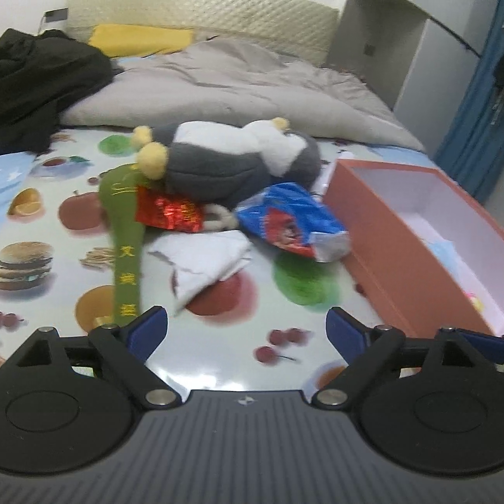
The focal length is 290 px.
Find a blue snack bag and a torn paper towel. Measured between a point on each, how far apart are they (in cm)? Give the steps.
Blue snack bag: pixel (283, 214), depth ~ 38.7 cm
Torn paper towel: pixel (204, 259), depth ~ 35.0 cm
Difference in the image plane ~ 11.7 cm
Depth difference = 38.7 - 35.0 = 3.7 cm
Total distance = sqrt(difference in the image plane**2 + depth difference**2) = sqrt(11.7**2 + 3.7**2) = 12.3 cm
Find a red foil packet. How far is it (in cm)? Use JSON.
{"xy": [161, 210], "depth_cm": 37.3}
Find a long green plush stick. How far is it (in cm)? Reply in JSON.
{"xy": [117, 186], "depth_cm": 36.3}
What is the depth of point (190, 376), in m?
0.255
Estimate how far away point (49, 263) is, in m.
0.304
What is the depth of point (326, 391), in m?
0.062
